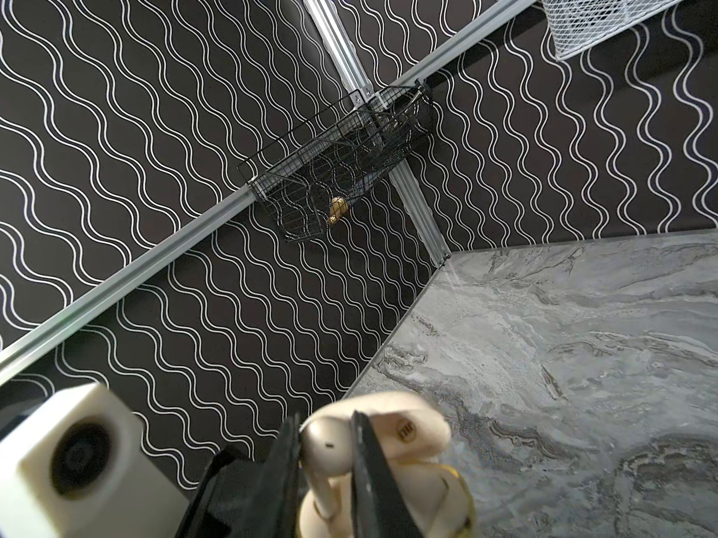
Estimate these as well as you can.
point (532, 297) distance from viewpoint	0.545 meters
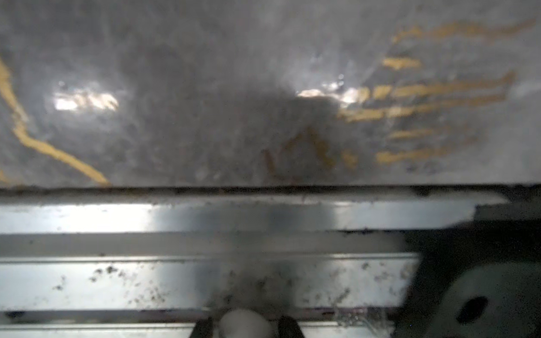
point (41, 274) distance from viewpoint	0.077 meters
